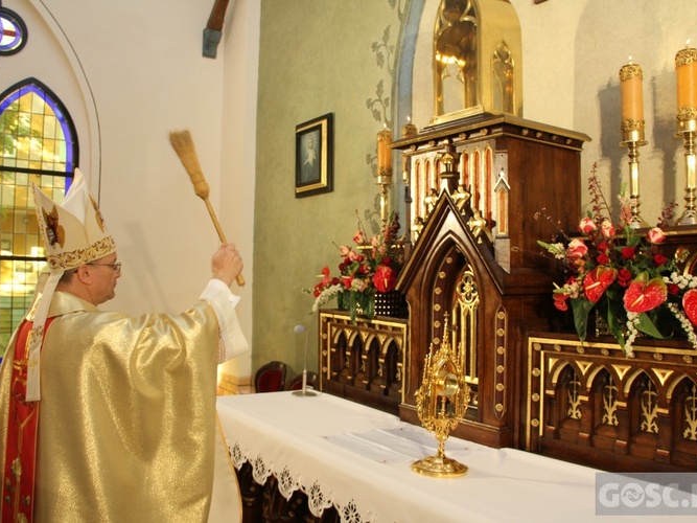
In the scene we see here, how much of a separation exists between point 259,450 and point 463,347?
1.00 meters

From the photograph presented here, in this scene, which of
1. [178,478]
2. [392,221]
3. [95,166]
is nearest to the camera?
[178,478]

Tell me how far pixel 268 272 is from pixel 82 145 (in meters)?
2.44

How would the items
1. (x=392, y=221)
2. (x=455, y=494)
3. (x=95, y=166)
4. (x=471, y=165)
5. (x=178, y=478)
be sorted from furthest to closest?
(x=95, y=166) > (x=392, y=221) > (x=471, y=165) > (x=178, y=478) > (x=455, y=494)

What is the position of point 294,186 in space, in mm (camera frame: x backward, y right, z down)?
(-6125, -479, -659)

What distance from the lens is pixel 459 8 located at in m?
3.02

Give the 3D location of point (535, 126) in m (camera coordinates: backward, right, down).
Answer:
(-2.80, 0.75, -0.54)

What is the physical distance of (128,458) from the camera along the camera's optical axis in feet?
7.85

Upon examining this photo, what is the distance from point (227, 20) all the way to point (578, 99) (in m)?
4.94

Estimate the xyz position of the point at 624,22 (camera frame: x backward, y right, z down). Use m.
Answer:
(-3.27, 1.29, -1.12)

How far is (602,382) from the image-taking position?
95.1 inches

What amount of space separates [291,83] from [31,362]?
14.2ft

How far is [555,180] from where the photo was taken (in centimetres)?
291

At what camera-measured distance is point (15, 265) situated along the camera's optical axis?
6887 mm

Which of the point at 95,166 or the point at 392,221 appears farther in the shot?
the point at 95,166

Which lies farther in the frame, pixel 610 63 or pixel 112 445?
pixel 610 63

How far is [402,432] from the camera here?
115 inches

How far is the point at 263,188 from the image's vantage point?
663 centimetres

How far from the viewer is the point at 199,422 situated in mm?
2480

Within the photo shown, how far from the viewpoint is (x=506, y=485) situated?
214 cm

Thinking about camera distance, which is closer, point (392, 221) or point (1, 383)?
point (1, 383)

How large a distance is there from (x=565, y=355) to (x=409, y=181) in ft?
4.24

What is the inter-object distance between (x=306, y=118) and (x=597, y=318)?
12.8ft
